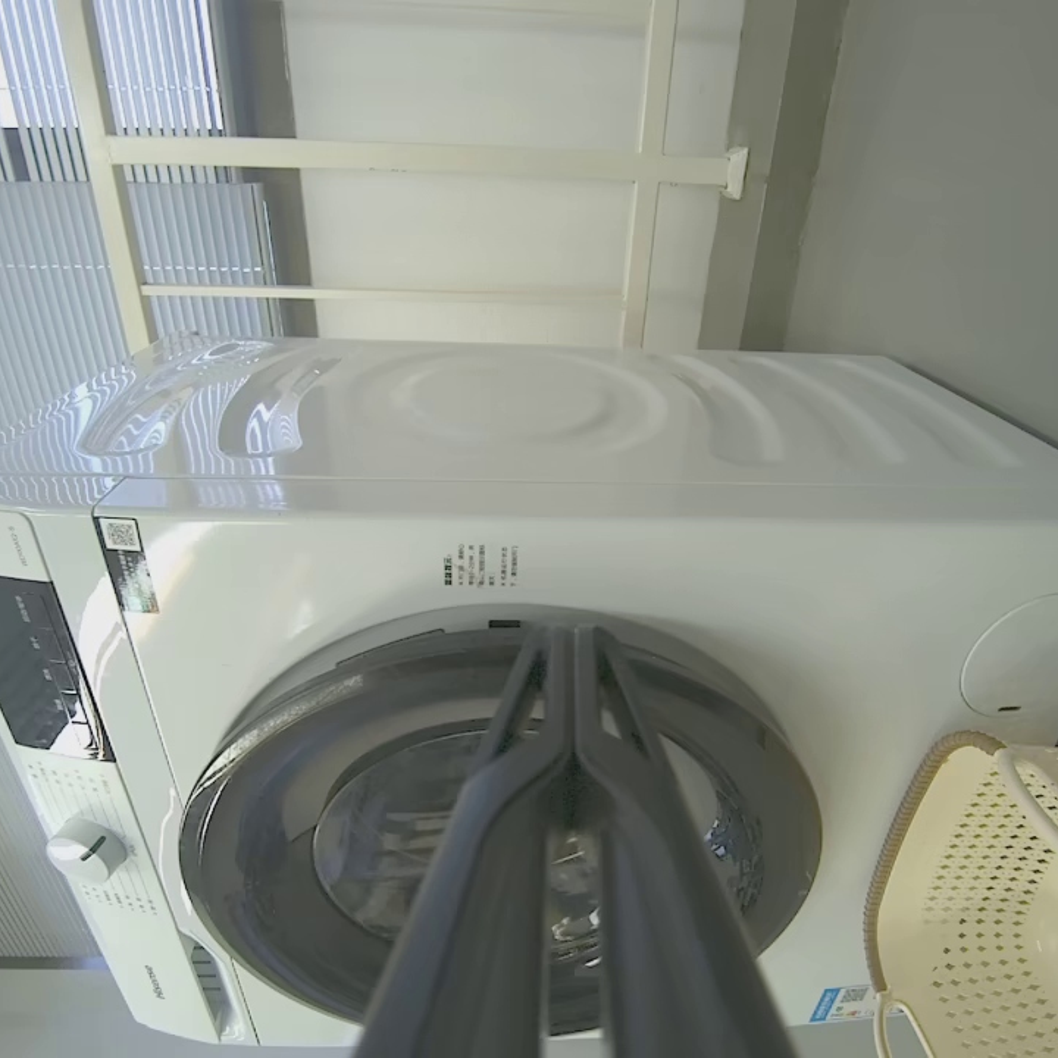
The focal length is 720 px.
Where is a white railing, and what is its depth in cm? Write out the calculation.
Position in the image: (639, 166)
Endpoints: (88, 174), (744, 174)
Apparent span = 744 − 88 = 656 px
Actual span ≈ 95.4 cm
Depth = focal length × actual span ÷ apparent span = 720 × 95.4 ÷ 656 = 104.7 cm
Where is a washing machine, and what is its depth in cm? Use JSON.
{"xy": [253, 556], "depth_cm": 41.9}
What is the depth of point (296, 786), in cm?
47.0
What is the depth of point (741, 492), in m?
0.452
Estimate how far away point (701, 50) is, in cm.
110.0
